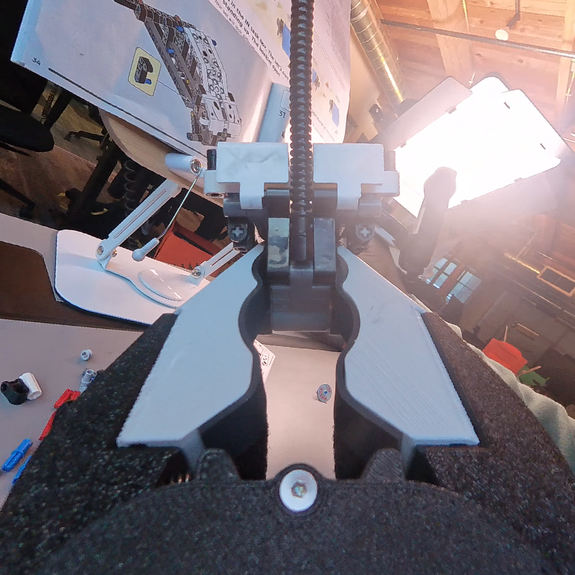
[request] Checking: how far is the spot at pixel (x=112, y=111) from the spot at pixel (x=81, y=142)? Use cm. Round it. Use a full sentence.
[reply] Taking depth into account, the spot at pixel (x=112, y=111) and the spot at pixel (x=81, y=142) are 411 centimeters apart.
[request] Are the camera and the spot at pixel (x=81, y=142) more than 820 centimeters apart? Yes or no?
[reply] no
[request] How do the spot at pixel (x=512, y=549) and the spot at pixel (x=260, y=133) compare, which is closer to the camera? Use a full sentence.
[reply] Between the spot at pixel (x=512, y=549) and the spot at pixel (x=260, y=133), the one closer to the camera is the spot at pixel (x=512, y=549).
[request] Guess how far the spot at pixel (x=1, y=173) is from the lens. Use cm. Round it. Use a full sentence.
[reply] The estimated depth of the spot at pixel (x=1, y=173) from the camera is 208 centimeters.
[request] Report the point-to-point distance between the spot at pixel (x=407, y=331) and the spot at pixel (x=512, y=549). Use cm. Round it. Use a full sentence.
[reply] distance from the spot at pixel (x=407, y=331) to the spot at pixel (x=512, y=549) is roughly 5 centimeters
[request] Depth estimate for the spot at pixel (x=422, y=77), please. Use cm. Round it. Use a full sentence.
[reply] The spot at pixel (x=422, y=77) appears at a camera distance of 427 centimeters.
